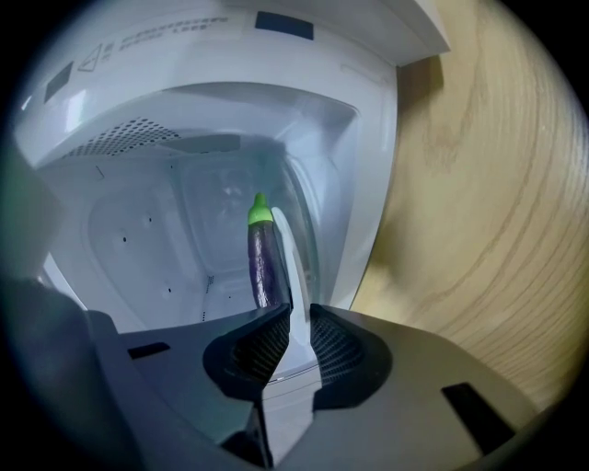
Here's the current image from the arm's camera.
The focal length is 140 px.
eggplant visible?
yep
